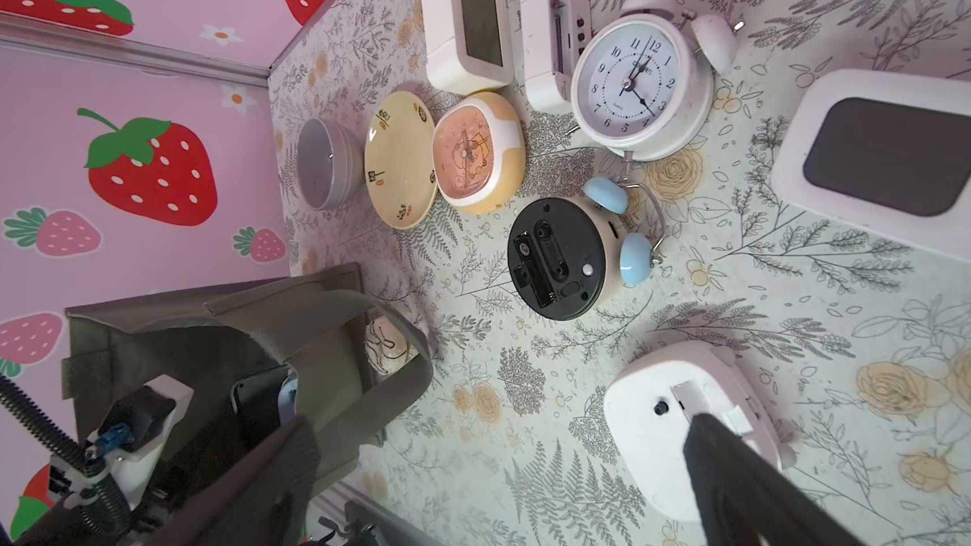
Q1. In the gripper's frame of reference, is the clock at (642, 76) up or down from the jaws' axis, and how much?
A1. 0.058 m up.

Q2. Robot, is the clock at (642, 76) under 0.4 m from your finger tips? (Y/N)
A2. Y.

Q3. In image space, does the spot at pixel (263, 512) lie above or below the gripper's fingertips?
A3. Below.

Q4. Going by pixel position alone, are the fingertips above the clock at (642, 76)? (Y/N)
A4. N.

